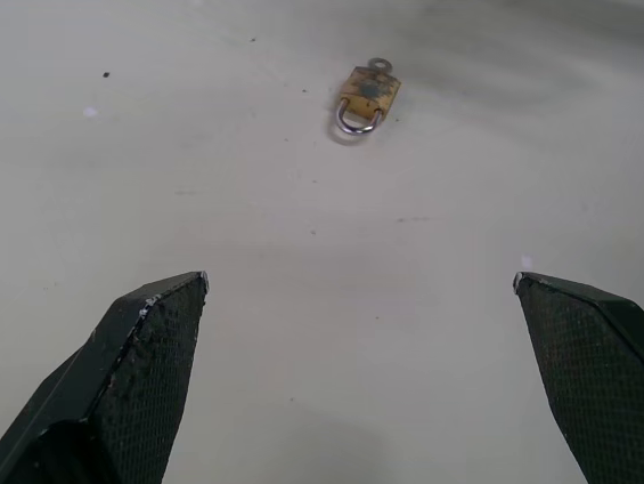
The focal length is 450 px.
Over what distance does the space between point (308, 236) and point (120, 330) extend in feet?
0.35

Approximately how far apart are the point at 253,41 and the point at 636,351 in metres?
0.21

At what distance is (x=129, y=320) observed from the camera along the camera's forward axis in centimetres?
6.9

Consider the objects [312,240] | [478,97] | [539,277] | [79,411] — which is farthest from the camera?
[478,97]

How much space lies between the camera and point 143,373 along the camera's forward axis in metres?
0.07

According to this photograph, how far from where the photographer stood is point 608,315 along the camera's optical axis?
72mm

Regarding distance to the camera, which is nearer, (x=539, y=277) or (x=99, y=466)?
(x=99, y=466)

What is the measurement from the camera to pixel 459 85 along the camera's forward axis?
0.720ft

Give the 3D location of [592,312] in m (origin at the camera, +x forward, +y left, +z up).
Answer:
(0.075, -0.045, -0.012)

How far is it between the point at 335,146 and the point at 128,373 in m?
0.15

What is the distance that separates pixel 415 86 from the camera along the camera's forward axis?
0.22 m

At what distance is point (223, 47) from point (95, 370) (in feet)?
0.65

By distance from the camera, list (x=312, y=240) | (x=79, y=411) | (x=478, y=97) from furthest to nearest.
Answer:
(x=478, y=97) > (x=312, y=240) > (x=79, y=411)

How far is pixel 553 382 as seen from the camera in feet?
0.29

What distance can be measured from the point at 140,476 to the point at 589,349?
7.5 centimetres

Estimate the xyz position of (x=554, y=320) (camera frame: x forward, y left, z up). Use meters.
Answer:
(0.088, -0.046, -0.015)

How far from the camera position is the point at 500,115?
0.21 m

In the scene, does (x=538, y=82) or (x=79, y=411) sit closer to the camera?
(x=79, y=411)

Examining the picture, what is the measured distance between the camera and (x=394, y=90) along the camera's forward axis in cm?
21.0

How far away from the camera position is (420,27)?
236mm

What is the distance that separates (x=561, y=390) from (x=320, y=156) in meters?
0.14

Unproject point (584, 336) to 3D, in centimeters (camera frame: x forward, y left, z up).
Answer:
(7.7, -4.6, -1.6)

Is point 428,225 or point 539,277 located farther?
point 428,225
